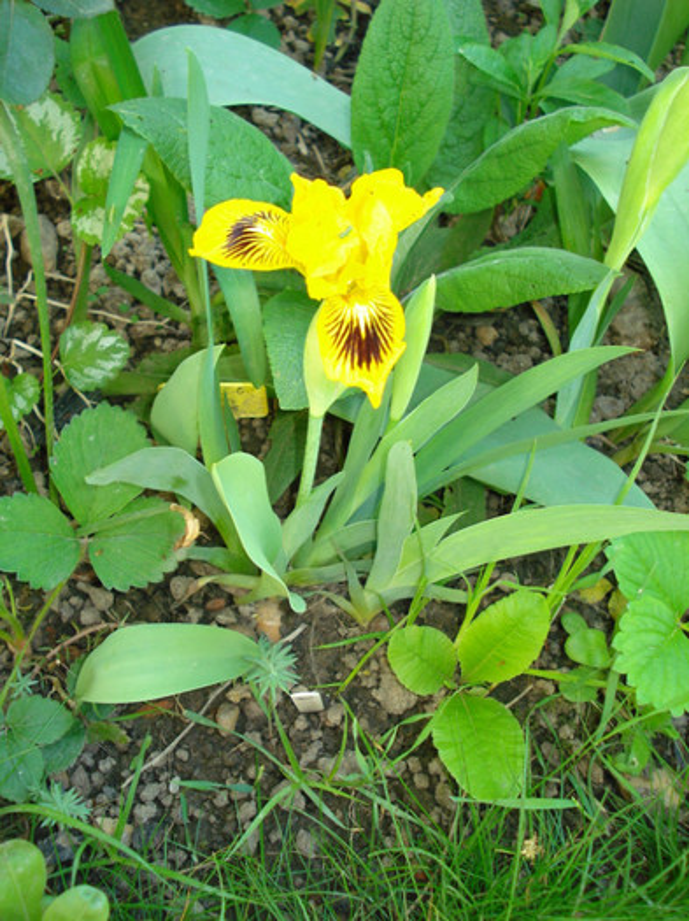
I need the actual distance from the upright standard petal @ <321, 237> to the long narrow leaf @ <242, 74>, not the on-screen one. (Unit: cm) Digits only. 15.6
Say which is nearer to the lens: the long narrow leaf @ <242, 74> or the yellow iris flower. yellow iris flower
is the upright standard petal @ <321, 237> more distant from the lens than the spot at <654, 678> no
how far is it the green stem @ <311, 456> to the yellow iris flower @ <330, 262>
(Unit: cm) Digits only. 9.3
